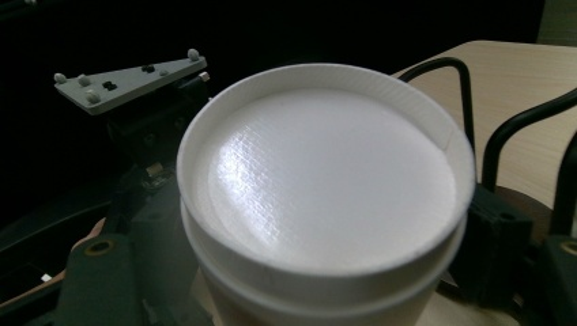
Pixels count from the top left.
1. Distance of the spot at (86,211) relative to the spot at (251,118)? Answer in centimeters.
35.9
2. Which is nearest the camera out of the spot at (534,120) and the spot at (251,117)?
spot at (251,117)
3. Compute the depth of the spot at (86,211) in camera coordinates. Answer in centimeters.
35.2
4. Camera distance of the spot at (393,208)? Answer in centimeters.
6.6
